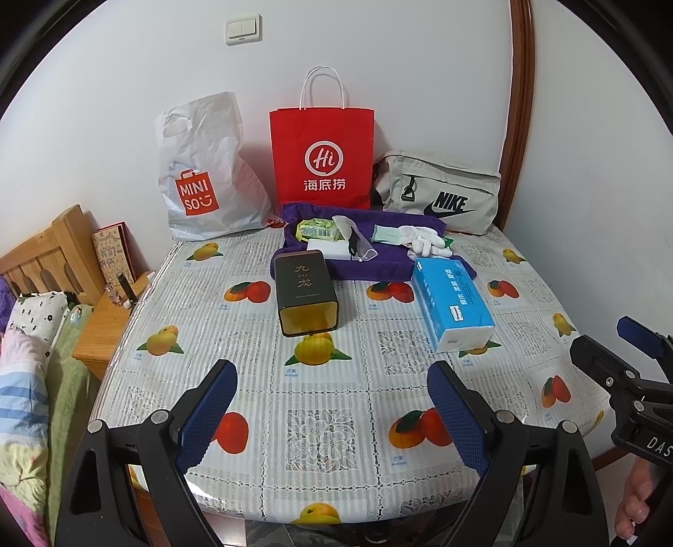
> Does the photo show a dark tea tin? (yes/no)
yes
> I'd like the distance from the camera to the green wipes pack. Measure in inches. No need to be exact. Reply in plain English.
The camera is separated from the green wipes pack by 19 inches.
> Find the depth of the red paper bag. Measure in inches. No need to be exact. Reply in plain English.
The red paper bag lies at roughly 20 inches from the camera.
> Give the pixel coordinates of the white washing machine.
I can't spot any white washing machine.
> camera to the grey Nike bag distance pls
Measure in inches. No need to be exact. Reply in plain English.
The grey Nike bag sits 22 inches from the camera.
